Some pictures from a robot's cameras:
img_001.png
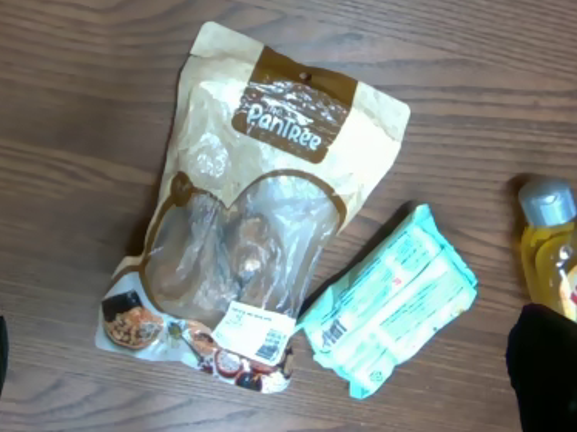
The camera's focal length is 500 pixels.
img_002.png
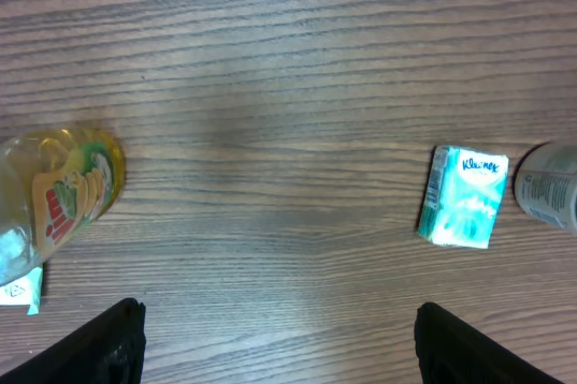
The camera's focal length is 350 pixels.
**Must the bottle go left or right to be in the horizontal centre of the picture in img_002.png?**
Right

